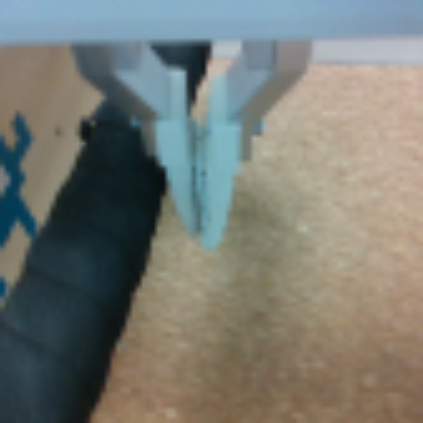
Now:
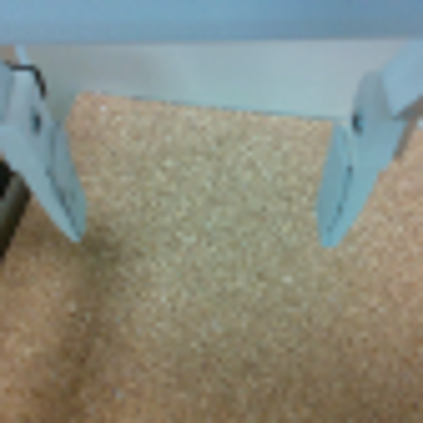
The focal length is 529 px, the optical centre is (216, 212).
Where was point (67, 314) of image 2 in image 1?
hidden
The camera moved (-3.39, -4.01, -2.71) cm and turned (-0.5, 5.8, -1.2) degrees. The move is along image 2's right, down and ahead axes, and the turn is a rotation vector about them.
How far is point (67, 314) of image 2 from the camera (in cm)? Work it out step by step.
Match in image 1: hidden, so can't triangulate
Depth: about 34.9 cm
